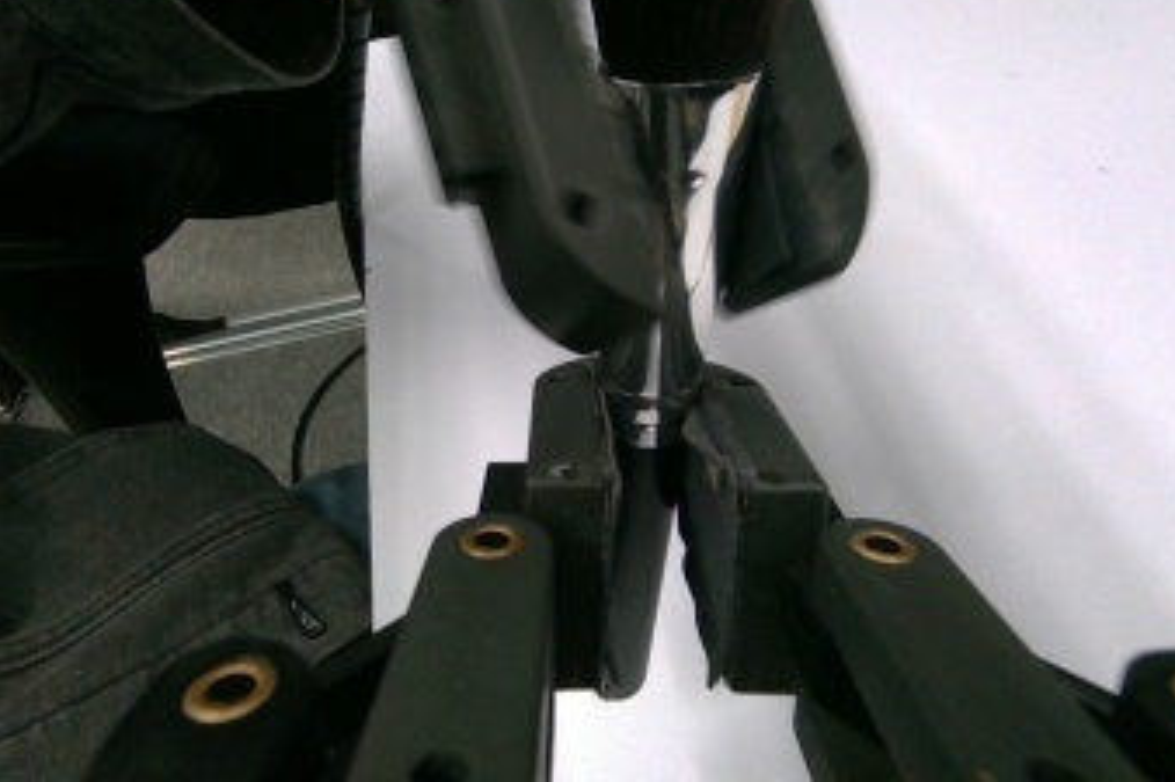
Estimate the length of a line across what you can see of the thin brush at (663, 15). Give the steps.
Physical span: about 1.6 cm
Opposite edges: (596, 15), (776, 15)
Span in pixels = 776 - 596 = 180 px
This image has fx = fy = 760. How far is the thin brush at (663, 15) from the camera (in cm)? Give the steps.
Distance from the camera = focal length * physical span / span in pixels = 760 * 1.6 / 180 = 6.8 cm
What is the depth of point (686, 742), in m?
0.180
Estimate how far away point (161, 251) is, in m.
1.530
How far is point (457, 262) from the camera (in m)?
0.308
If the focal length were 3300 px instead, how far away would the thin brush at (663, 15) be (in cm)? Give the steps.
Distance from the camera = focal length * physical span / span in pixels = 3300 * 1.6 / 180 = 29.3 cm
